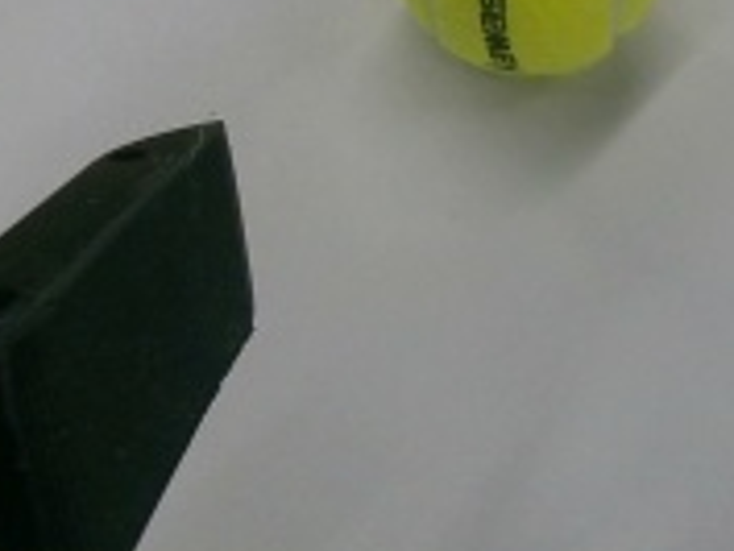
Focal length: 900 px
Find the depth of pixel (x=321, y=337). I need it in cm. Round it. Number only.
21
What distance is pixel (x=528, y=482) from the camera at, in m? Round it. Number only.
0.19
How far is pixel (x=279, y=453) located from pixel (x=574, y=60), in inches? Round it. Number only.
4
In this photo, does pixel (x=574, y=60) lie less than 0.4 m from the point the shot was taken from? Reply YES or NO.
YES.
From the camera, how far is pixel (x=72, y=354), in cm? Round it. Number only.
8
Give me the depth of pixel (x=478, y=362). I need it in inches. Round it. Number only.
8
